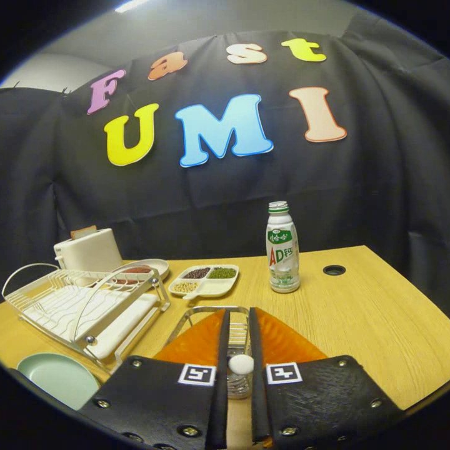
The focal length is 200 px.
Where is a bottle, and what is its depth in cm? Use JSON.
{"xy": [282, 236], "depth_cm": 35.3}
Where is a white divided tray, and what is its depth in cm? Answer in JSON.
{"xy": [213, 286], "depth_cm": 42.7}
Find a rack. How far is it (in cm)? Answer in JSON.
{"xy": [90, 308], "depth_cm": 32.4}
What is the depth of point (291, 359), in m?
0.075
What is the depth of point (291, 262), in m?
0.366
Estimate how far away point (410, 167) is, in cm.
51.1
